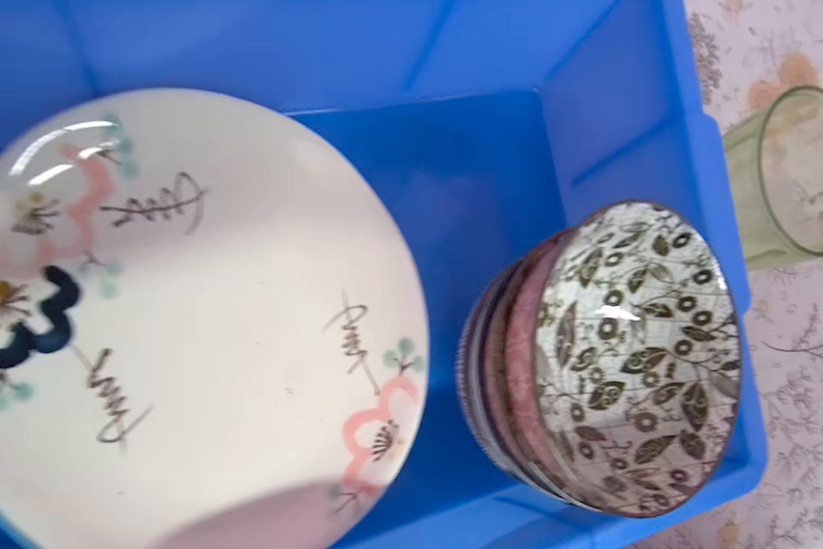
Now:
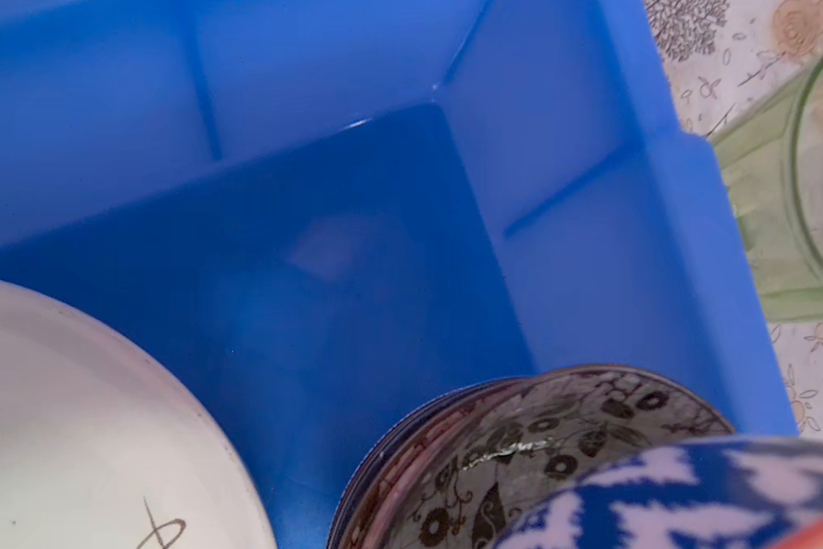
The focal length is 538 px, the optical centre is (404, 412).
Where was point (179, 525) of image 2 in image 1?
[362, 309]
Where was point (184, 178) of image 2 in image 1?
[378, 101]
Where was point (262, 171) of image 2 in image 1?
[423, 109]
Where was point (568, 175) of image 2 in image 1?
[630, 137]
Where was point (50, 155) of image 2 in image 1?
[338, 57]
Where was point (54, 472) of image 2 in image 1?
[294, 255]
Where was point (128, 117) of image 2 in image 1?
[388, 44]
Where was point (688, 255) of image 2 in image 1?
[700, 181]
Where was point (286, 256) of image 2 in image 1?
[430, 168]
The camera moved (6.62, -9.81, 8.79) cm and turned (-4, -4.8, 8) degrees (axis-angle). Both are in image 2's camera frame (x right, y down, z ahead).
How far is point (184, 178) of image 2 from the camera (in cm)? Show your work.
In image 1: (378, 101)
Lens distortion: small, but non-square pixels can throw off triangulation
Estimated depth ≈ 19.5 cm
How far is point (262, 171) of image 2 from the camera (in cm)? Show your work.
In image 1: (423, 109)
Lens distortion: small, but non-square pixels can throw off triangulation
Estimated depth ≈ 20.5 cm
